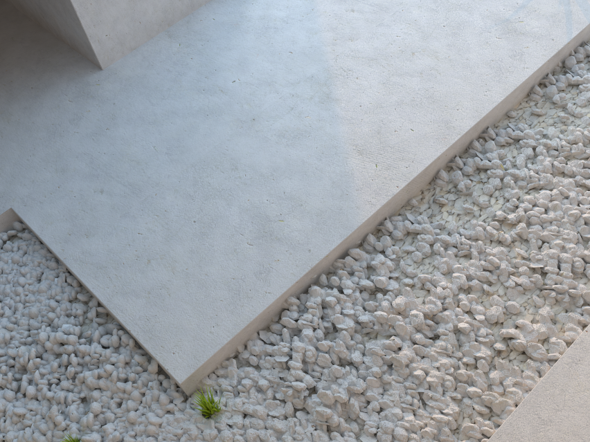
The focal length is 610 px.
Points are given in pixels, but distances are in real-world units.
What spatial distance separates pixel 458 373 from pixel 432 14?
187 cm

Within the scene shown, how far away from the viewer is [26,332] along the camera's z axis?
90.7 inches

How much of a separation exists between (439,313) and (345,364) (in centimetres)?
37

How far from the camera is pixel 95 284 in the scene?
2300 mm

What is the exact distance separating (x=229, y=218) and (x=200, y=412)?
78 cm

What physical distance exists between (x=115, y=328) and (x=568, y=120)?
6.77ft

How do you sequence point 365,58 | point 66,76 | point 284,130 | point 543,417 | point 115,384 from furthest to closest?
point 66,76 > point 365,58 > point 284,130 > point 115,384 > point 543,417

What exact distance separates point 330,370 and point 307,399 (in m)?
0.13

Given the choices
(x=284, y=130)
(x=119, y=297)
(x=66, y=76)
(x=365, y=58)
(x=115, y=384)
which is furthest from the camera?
(x=66, y=76)

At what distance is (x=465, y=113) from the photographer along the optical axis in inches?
103

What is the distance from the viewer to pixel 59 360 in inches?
86.9

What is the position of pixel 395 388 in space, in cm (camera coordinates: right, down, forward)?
(33, 55, 197)

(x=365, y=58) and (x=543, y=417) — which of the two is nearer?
(x=543, y=417)

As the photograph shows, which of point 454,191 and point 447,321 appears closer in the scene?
point 447,321

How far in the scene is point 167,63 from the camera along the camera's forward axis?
3.10 m

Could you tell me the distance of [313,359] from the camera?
6.73 feet

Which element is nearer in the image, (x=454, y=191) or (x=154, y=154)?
(x=454, y=191)

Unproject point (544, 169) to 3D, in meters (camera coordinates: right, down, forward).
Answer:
(1.00, -0.21, 2.50)

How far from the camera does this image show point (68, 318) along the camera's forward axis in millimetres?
2337

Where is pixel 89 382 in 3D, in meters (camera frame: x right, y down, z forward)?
(-0.72, 0.57, 2.10)

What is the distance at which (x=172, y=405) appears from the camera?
2.02 m

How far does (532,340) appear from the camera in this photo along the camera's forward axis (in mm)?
2048

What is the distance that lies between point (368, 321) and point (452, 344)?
0.98 ft
